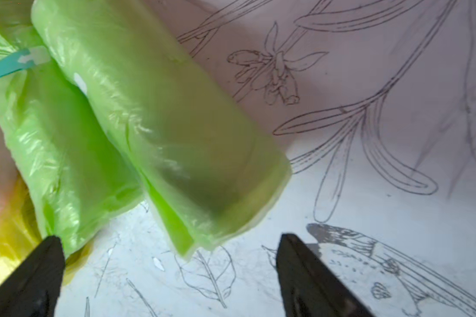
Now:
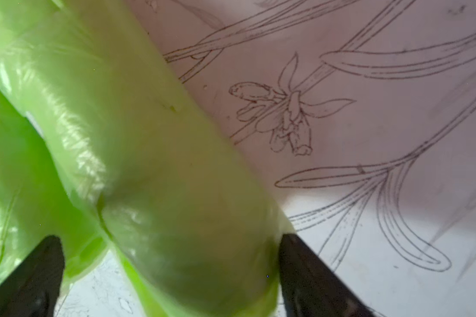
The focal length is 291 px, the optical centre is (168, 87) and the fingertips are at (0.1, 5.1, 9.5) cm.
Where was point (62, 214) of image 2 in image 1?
[101, 159]
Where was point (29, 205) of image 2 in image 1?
[77, 151]
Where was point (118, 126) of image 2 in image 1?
[138, 71]
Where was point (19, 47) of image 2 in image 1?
[69, 26]
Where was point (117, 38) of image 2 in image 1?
[135, 16]
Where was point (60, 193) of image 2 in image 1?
[99, 138]
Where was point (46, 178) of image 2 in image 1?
[89, 134]
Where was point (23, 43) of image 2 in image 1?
[72, 22]
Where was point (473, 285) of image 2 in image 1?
[461, 204]
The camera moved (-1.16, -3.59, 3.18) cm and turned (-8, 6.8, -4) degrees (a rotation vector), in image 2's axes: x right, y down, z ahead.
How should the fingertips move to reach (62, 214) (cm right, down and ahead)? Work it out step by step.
In image 1: (101, 159)
Lens distortion: small
Without the rotation = (101, 159) rotated by (8, -6.8, 4) degrees = (62, 113)
Shift in y = 113 − 214 = -101 px
Pixels from centre = 113 − 87 = 26 px
Depth = (focal length × move down − pixels from centre × move ahead) ÷ shift = (291 × (-3.59) − 26 × 3.18) ÷ (-101) = (-1044.69 − 82.68) ÷ (-101) = -1127.37 ÷ (-101) = 11.2 cm
Right of the camera ≈ -4.1 cm
Down from the camera ≈ 4.5 cm
Offset = (right, down, depth) − fingertips = (-4.1, 4.5, 11.2) − (0.1, 5.1, 9.5) = (-4.2, -0.6, 1.7) cm
If I closed now, would that point be between the fingertips? no
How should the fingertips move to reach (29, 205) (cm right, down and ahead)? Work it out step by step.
In image 1: (77, 151)
Lens distortion: small
Without the rotation = (77, 151) rotated by (8, -6.8, 4) degrees = (37, 104)
Shift in y = 104 − 205 = -101 px
Pixels from centre = 104 − 87 = 17 px
Depth = (focal length × move down − pixels from centre × move ahead) ÷ shift = (291 × (-3.59) − 17 × 3.18) ÷ (-101) = (-1044.69 − 54.06) ÷ (-101) = -1098.75 ÷ (-101) = 10.9 cm
Right of the camera ≈ -5.2 cm
Down from the camera ≈ 4.1 cm
Offset = (right, down, depth) − fingertips = (-5.2, 4.1, 10.9) − (0.1, 5.1, 9.5) = (-5.3, -1.0, 1.4) cm
If I closed now, would that point be between the fingertips? no
